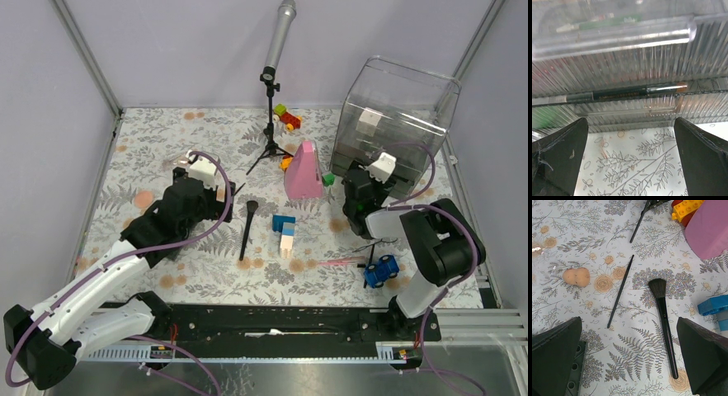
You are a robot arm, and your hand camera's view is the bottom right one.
sideways alignment to the brush @ (662, 318): Right: 0.064 meters.
the brush @ (662, 318) depth along approach from the gripper tips: 0.108 meters.
